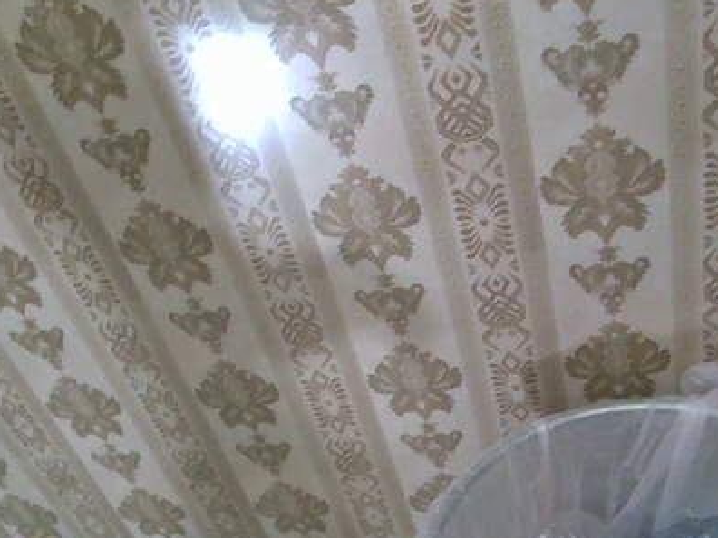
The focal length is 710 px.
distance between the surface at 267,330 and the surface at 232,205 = 100 millimetres.
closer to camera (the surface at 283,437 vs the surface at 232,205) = The surface at 232,205.
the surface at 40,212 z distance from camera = 488 millimetres.
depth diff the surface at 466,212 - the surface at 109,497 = -230 millimetres.
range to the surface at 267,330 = 508 millimetres.
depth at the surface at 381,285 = 468 millimetres.
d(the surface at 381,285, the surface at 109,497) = 369 millimetres.
